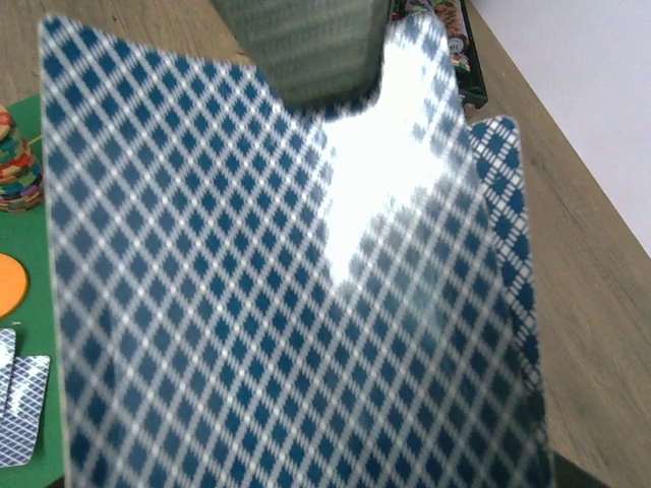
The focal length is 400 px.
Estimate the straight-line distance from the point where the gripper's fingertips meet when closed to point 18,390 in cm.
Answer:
23.4

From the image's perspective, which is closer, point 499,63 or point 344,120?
point 344,120

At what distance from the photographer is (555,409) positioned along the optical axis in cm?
35.3

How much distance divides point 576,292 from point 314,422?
461mm

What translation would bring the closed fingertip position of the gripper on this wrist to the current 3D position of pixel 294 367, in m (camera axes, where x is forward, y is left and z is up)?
(-0.038, 0.006, 0.017)

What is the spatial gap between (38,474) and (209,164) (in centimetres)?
25.8

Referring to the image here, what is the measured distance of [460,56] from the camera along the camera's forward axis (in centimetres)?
48.6

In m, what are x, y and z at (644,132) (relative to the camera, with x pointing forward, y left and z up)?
(0.470, -0.384, 0.133)

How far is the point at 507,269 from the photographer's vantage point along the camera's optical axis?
61 millimetres

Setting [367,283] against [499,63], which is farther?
[499,63]

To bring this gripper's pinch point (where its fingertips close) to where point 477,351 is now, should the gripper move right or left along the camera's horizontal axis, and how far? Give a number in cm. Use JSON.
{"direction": "right", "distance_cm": 2.1}

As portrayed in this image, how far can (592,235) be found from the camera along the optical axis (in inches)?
18.73

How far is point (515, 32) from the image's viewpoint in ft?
1.902

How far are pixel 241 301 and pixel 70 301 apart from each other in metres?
0.022

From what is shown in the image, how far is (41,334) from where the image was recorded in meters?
0.250

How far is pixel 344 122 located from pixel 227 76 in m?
0.021

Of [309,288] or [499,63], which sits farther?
[499,63]

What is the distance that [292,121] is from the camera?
6.6cm

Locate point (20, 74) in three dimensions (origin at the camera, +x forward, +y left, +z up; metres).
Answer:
(0.325, 0.251, 0.140)

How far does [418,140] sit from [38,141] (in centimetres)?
34.1

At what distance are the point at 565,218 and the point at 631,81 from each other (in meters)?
0.180

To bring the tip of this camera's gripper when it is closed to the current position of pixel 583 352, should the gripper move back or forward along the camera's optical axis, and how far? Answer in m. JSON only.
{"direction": "forward", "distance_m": 0.297}

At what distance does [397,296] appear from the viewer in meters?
0.061

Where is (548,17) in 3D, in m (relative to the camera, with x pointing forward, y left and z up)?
(0.535, -0.307, 0.308)

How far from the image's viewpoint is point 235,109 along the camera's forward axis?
0.066 meters
